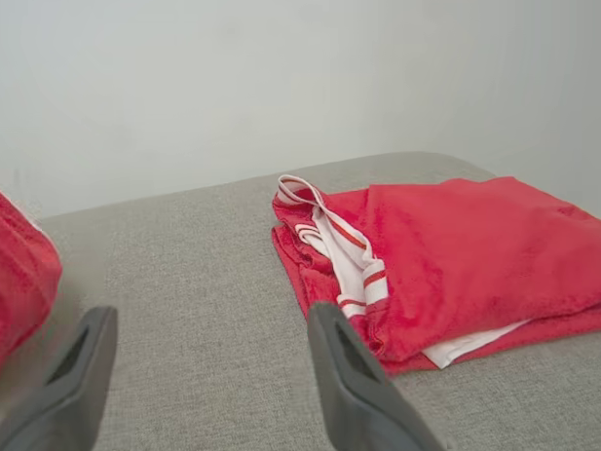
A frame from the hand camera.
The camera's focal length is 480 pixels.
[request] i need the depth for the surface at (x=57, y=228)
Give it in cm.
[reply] about 40.9 cm
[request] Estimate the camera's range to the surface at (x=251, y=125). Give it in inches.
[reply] about 25.9 in
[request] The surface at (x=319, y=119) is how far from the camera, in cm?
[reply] about 67.9 cm
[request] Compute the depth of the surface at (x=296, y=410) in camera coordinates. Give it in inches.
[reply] about 8.6 in
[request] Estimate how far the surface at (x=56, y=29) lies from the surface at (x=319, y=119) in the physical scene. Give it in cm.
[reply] about 33.7 cm
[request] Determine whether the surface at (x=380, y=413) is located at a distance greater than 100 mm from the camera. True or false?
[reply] false
